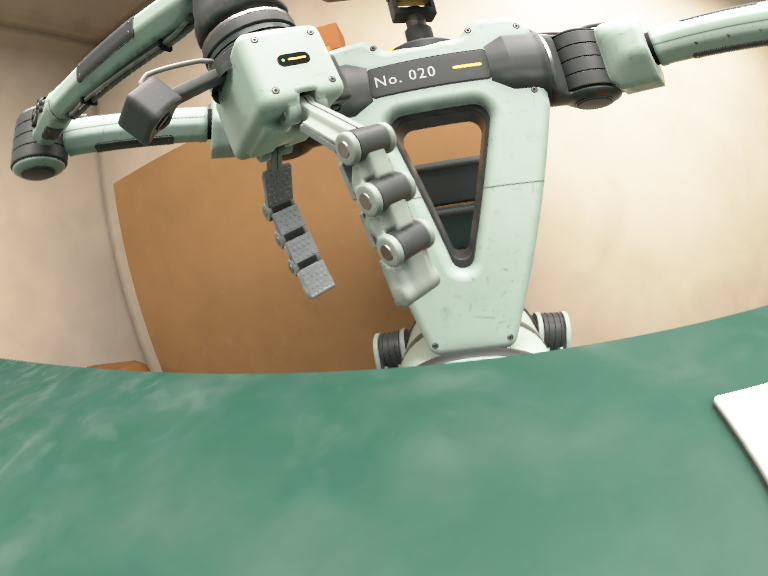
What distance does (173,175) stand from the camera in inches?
38.04

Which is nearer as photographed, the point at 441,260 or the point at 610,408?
the point at 610,408

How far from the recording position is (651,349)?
0.101 metres

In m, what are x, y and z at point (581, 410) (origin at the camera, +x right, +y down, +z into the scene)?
(0.058, 0.036, 0.084)

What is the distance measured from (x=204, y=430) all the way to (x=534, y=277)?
1.286 m

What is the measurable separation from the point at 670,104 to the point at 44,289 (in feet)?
9.888

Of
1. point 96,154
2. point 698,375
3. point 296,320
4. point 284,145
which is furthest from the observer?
point 96,154

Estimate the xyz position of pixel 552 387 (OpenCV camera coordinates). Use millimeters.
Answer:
(55, 33, 99)

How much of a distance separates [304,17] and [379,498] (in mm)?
1607

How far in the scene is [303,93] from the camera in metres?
0.164

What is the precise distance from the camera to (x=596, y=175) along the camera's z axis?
3.494 feet

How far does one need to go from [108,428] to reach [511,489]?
0.162 m

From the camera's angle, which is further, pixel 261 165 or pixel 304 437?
pixel 261 165

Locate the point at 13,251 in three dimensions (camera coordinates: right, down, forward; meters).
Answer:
(-1.812, -0.179, 0.952)

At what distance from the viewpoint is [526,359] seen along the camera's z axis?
121 mm

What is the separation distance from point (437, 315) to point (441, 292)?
0.099 feet

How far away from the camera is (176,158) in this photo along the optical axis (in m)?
0.948

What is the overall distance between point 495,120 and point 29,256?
2.039 m

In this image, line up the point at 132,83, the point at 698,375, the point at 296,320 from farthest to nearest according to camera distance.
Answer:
the point at 132,83 → the point at 296,320 → the point at 698,375

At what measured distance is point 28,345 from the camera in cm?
100.3

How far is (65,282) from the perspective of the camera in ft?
4.180

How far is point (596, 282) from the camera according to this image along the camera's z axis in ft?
3.837
